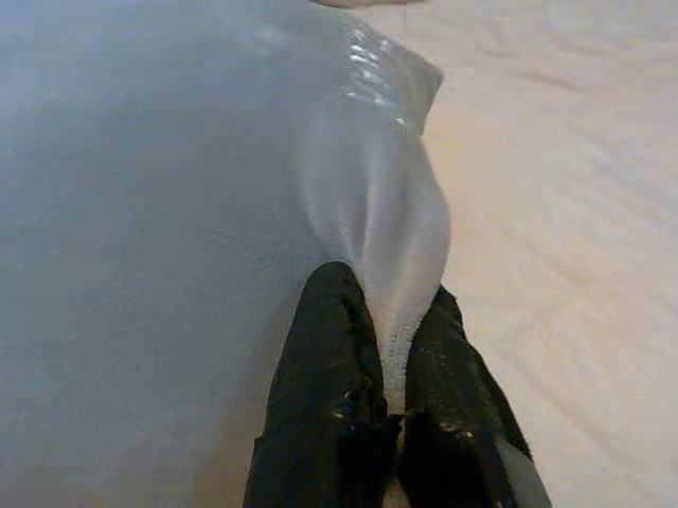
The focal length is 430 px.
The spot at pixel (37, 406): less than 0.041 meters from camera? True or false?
False.
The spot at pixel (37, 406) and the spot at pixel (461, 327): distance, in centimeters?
8.3 centimeters.
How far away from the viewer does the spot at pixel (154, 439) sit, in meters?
0.081 meters.
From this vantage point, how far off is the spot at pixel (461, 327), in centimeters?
7.6 centimeters.
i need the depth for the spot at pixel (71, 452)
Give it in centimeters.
8.0 centimeters.
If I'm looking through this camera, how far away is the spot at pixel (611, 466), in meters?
0.226 meters.
